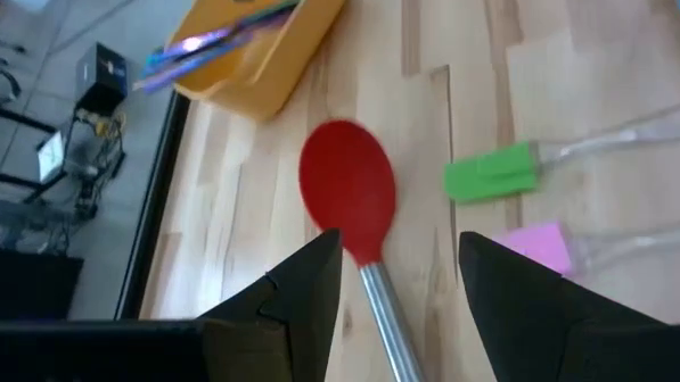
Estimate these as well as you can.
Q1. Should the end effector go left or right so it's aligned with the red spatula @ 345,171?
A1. left

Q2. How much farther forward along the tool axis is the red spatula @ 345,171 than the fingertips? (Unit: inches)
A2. approx. 6.5 in

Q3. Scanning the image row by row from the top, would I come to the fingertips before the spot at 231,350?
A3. yes

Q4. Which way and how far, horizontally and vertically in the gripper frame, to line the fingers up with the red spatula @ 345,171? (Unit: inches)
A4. 1.1 in to the left / 1.2 in down

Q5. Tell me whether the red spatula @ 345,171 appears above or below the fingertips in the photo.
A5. above

